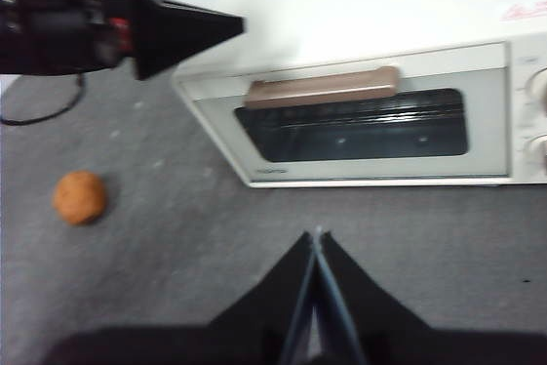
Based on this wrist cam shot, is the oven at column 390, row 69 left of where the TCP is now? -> No
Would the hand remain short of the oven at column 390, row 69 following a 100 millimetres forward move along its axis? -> Yes
